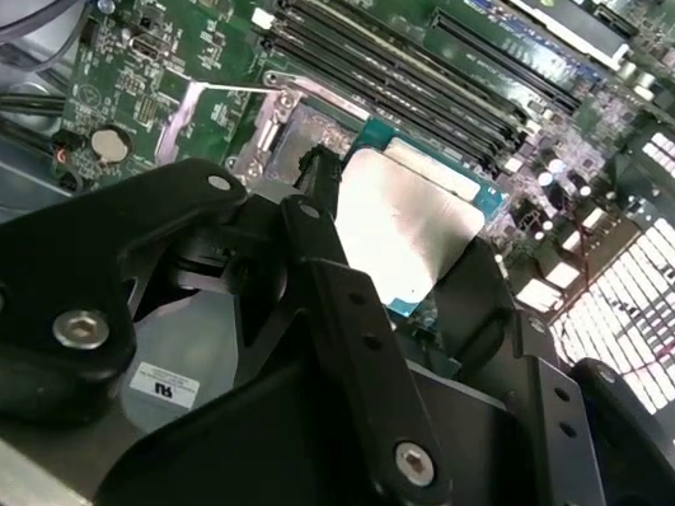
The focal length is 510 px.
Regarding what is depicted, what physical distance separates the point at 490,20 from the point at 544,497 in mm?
237

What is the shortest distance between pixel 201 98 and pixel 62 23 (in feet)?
0.27

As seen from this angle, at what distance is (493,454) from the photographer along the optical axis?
8.0 cm

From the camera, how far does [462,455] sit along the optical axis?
0.08m

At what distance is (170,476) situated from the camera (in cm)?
5.8

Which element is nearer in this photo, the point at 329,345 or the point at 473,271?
the point at 329,345

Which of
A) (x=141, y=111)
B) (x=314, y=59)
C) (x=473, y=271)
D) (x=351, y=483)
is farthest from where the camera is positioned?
(x=141, y=111)

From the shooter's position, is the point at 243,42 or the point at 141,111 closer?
the point at 243,42

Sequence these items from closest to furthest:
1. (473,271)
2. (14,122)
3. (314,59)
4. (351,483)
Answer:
(351,483) < (473,271) < (314,59) < (14,122)

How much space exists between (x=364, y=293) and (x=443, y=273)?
0.235ft

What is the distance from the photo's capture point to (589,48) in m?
0.19

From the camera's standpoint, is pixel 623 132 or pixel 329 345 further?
pixel 623 132

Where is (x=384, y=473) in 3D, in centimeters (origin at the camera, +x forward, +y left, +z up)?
(6.0, -0.6, -2.6)

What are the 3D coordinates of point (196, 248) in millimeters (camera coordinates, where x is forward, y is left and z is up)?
(105, 29, 1)

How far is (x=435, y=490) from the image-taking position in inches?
2.43

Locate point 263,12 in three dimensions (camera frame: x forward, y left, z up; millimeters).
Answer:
(236, 34, 113)

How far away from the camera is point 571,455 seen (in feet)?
0.26

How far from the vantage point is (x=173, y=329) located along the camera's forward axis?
0.27 m

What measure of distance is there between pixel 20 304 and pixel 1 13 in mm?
286

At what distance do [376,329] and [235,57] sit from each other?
0.733ft

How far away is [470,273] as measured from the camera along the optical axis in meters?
0.15

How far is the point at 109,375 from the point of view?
6.3 cm
